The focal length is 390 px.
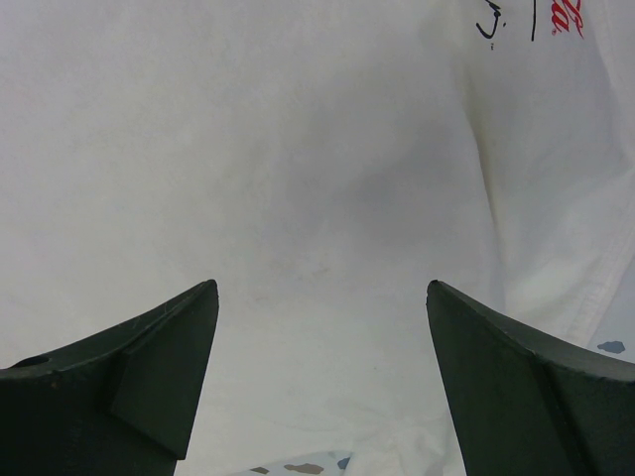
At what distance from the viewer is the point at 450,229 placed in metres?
0.218

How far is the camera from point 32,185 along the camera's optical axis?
0.235m

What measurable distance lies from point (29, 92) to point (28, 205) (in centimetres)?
7.0

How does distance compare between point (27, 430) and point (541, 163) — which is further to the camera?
point (541, 163)

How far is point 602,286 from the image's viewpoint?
0.727 feet

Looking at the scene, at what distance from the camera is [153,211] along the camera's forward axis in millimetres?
233

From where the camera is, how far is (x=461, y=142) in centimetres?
19.8

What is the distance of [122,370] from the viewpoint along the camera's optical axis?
80 millimetres

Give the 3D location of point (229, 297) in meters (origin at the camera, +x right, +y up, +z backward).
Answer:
(-0.062, -0.035, -0.252)

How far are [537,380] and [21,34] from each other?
270 mm

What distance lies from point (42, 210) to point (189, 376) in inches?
7.60

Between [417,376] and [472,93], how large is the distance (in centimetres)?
17.8

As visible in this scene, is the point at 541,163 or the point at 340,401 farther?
the point at 340,401

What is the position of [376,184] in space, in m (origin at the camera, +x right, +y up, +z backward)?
(0.028, 0.032, -0.212)

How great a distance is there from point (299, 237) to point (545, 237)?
13.8cm

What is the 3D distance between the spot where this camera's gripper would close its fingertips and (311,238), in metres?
0.083

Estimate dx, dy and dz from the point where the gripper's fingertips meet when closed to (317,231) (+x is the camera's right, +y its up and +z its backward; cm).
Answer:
(-0.3, 2.5, -7.7)

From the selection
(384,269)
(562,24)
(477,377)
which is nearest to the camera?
(477,377)

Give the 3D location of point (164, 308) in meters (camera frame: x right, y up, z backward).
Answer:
(-0.046, -0.019, -0.112)

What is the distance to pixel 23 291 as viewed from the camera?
10.58 inches

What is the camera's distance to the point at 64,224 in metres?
0.243

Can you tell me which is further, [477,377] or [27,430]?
[477,377]

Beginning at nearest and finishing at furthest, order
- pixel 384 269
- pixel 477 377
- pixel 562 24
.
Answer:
pixel 477 377 < pixel 562 24 < pixel 384 269

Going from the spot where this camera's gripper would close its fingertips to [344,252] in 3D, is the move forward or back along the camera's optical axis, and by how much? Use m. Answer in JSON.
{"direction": "forward", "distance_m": 0.081}

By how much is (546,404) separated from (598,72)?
177mm

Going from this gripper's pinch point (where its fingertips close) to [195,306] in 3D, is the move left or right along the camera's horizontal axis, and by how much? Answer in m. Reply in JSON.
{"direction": "left", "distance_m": 0.040}

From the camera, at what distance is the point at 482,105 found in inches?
7.50
